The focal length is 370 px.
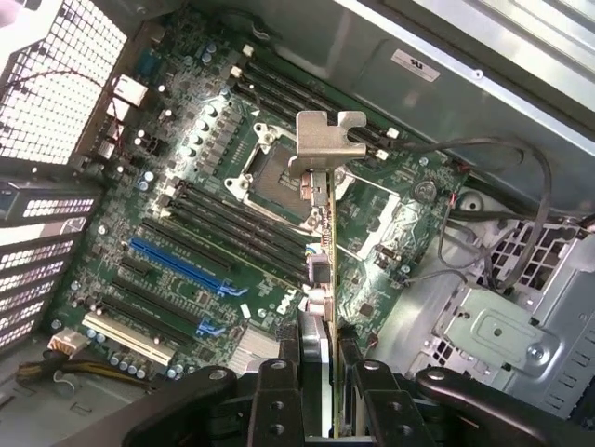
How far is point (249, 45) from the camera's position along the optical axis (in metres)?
0.320

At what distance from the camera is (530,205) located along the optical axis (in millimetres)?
350

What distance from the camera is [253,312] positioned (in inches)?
13.52

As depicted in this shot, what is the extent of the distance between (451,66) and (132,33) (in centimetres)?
24.0

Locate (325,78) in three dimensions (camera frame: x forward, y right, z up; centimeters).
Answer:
(31.9, 2.6, 13.0)

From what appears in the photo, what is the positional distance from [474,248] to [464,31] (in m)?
0.234

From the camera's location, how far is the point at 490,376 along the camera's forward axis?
0.281 m

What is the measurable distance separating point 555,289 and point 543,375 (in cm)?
6.8

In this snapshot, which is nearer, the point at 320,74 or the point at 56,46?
the point at 56,46

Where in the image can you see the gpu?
[328,241]

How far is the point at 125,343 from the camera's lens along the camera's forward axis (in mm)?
328

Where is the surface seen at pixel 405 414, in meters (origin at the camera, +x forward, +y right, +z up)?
(0.080, 0.024, -0.041)

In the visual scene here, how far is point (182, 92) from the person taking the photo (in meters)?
0.323

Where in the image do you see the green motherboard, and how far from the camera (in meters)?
[215,215], 0.332 meters

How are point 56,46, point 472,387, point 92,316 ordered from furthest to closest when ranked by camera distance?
point 92,316 > point 56,46 > point 472,387

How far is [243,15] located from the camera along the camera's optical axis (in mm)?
281

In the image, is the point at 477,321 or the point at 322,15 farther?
the point at 477,321

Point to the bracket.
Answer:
(328, 143)

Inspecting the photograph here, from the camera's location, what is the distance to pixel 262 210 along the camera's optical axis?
1.095 feet

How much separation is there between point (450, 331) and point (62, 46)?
32.3 centimetres
